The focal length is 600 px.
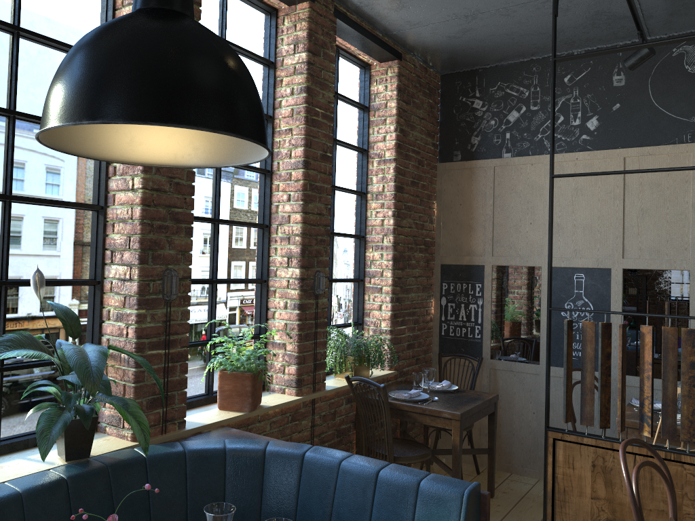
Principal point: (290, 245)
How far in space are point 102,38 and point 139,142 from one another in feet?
1.44

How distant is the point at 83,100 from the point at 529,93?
14.5 ft

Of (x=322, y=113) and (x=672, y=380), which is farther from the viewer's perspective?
(x=322, y=113)

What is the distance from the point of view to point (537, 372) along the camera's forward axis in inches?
183

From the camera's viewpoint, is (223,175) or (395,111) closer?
(223,175)

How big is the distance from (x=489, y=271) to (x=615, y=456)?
2266mm

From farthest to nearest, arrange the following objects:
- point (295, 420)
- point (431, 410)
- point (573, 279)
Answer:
point (573, 279) → point (431, 410) → point (295, 420)

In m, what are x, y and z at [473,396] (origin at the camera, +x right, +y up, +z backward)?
(1.27, -1.05, -4.15)

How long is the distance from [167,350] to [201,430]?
0.44m

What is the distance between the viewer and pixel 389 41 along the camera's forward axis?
4.49 metres

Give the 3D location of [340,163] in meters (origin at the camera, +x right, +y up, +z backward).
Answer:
(0.37, 0.61, -4.48)

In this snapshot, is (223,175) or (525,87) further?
(525,87)

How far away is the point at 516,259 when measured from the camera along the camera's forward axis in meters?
4.79

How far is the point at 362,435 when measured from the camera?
13.3 ft

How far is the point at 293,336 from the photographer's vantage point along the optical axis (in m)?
3.58

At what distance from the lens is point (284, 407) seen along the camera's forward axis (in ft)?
11.3

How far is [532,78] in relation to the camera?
15.8ft

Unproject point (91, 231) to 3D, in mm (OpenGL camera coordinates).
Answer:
(-911, 61, -2732)

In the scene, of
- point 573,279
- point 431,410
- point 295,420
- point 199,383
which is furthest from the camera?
point 573,279

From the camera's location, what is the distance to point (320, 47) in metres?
3.72

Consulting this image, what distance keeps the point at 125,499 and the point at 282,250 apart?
1.76m

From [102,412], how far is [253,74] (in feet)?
6.98

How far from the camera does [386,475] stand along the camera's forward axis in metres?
2.28
